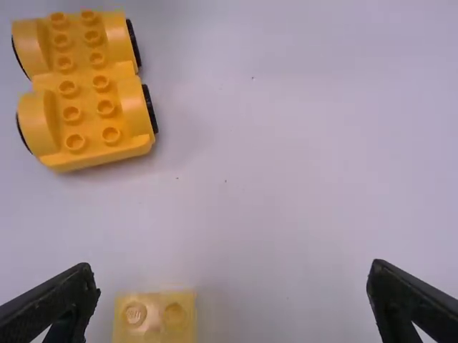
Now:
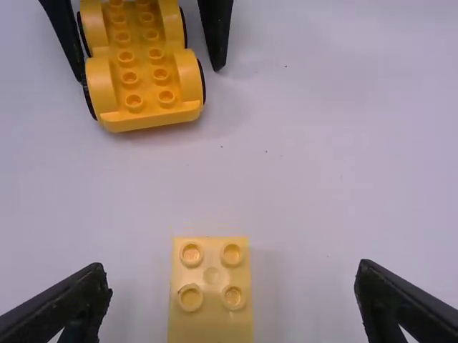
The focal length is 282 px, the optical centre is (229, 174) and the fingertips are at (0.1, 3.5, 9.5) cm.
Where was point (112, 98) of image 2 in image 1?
[50, 140]
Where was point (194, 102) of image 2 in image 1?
[142, 136]
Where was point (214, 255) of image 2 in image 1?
[157, 314]
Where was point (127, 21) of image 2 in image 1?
[71, 42]
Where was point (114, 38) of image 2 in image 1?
[55, 64]
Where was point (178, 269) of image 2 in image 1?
[120, 330]
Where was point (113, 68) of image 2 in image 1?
[53, 102]
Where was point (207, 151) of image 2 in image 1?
[162, 184]
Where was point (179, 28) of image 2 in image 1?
[126, 47]
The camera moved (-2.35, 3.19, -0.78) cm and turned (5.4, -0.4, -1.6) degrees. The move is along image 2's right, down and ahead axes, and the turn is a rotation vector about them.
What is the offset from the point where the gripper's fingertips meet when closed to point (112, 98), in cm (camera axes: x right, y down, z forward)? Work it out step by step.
Same point in image 1: (50, 140)
Lens distortion: small
With the camera's turn undone = (50, 140) rotated by (-5.4, 0.4, 1.6) degrees = (55, 162)
Disparity in y = 162 - 98 = 64 px
Pixels from centre = 162 - 174 = -12 px
Depth = (focal length * move down - pixels from centre * move ahead) / disparity = (282 * 3.19 - (-12) * (-0.78)) / 64 = (899.58 - 9.36) / 64 = 890.22 / 64 = 13.9 cm
Right of the camera = (x - centre x) * depth / focal length = (112 - 229) * 13.9 / 282 = -5.8 cm
Down from the camera = (y - centre y) * depth / focal length = (98 - 174) * 13.9 / 282 = -3.7 cm
From the fingertips = (right, down, depth) - fingertips = (-5.8, -3.7, 13.9) - (0.1, 3.5, 9.5) = (-5.9, -7.2, 4.4) cm
Is that point where the fingertips would close? no
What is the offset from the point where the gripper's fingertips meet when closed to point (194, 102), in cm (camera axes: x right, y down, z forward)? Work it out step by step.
Same point in image 1: (142, 136)
Lens distortion: small
With the camera's turn undone = (142, 136) rotated by (-5.4, 0.4, 1.6) degrees = (146, 160)
Disparity in y = 160 - 102 = 58 px
Pixels from centre = 160 - 174 = -14 px
Depth = (focal length * move down - pixels from centre * move ahead) / disparity = (282 * 3.19 - (-14) * (-0.78)) / 58 = (899.58 - 10.92) / 58 = 888.66 / 58 = 15.3 cm
Right of the camera = (x - centre x) * depth / focal length = (194 - 229) * 15.3 / 282 = -1.9 cm
Down from the camera = (y - centre y) * depth / focal length = (102 - 174) * 15.3 / 282 = -3.9 cm
From the fingertips = (right, down, depth) - fingertips = (-1.9, -3.9, 15.3) - (0.1, 3.5, 9.5) = (-2.0, -7.4, 5.8) cm
Is that point where the fingertips would close? no
